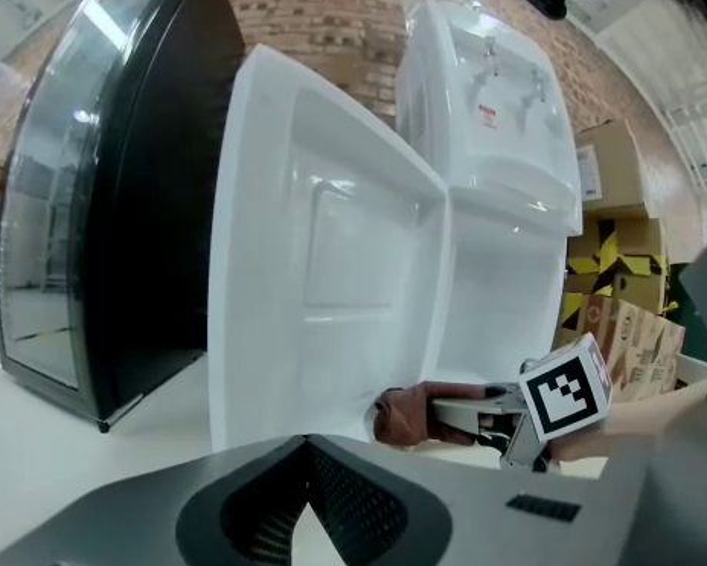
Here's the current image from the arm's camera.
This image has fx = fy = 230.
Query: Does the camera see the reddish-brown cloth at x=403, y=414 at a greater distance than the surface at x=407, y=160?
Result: Yes.
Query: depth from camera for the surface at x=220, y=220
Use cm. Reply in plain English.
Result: The depth of the surface at x=220, y=220 is 10.9 cm.
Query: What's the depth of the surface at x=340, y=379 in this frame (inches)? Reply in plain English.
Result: Seen from the camera, the surface at x=340, y=379 lies at a depth of 9.4 in.
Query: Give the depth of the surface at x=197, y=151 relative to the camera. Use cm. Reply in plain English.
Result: In this image, the depth of the surface at x=197, y=151 is roughly 34.2 cm.
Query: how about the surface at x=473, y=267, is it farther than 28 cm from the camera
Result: Yes.
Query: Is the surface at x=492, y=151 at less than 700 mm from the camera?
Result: Yes.
